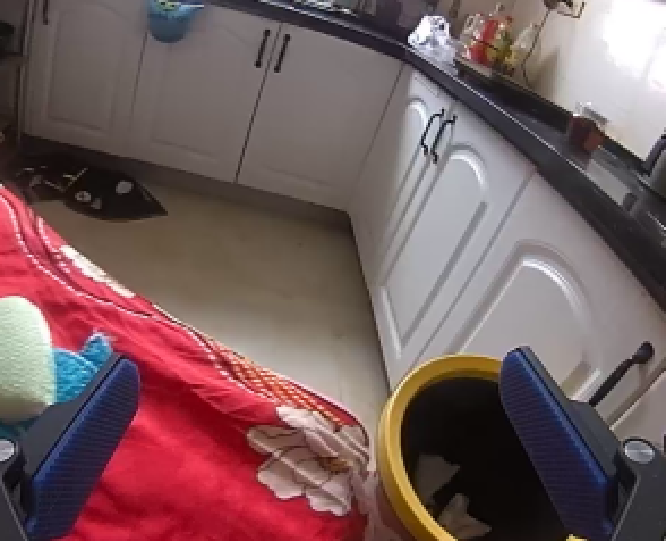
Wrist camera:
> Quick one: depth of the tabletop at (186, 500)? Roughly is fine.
Roughly 0.22 m.
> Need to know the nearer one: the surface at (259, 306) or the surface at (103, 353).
the surface at (103, 353)
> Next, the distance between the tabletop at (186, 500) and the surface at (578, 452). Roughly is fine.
About 0.21 m.
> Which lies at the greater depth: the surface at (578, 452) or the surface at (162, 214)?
My answer is the surface at (162, 214).
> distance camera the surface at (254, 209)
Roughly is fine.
The camera is 1.61 m from the surface at (254, 209).
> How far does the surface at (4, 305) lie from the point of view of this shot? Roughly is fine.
Somewhere near 0.20 m.
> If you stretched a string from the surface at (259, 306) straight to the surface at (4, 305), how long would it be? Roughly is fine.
Approximately 1.03 m.
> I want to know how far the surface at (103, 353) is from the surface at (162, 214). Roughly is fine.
My estimate is 1.26 m.
